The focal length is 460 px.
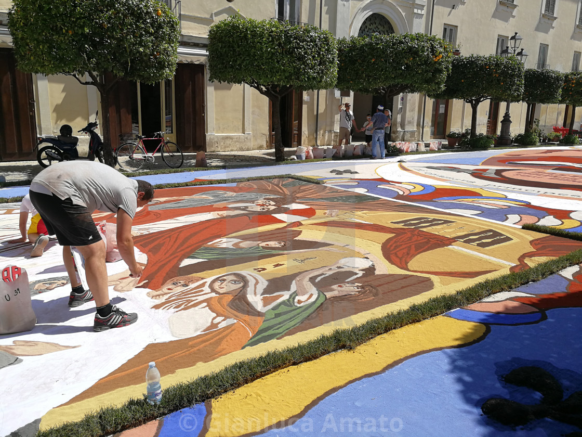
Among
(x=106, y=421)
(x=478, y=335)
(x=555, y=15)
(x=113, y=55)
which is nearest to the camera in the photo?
(x=106, y=421)

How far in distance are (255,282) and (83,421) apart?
229 centimetres

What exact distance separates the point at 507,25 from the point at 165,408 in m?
31.4

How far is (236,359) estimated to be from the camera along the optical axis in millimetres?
3289

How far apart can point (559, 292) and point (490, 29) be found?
26836 millimetres

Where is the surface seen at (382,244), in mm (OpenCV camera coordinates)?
(1176, 338, 5969)

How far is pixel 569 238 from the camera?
21.0ft

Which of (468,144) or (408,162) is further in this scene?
(468,144)

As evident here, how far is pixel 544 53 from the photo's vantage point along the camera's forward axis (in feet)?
101

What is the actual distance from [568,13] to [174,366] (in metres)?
38.0

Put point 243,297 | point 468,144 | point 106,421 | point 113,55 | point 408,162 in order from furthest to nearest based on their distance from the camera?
point 468,144 > point 408,162 > point 113,55 > point 243,297 > point 106,421

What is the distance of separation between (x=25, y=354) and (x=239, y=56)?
11434 mm

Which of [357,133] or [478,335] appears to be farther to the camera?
[357,133]

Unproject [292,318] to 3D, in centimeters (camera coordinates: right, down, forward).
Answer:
(1, 85, 393)

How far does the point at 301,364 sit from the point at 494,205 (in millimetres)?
6644

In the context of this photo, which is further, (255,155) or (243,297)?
(255,155)

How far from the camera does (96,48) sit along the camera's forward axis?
10.5m

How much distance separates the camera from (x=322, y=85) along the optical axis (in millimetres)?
14227

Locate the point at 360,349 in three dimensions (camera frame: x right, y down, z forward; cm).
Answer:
(51, 97, 342)

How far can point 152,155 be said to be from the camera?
42.5ft

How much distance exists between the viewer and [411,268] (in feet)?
16.9

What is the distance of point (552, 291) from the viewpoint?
4465 mm

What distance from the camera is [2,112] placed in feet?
44.6
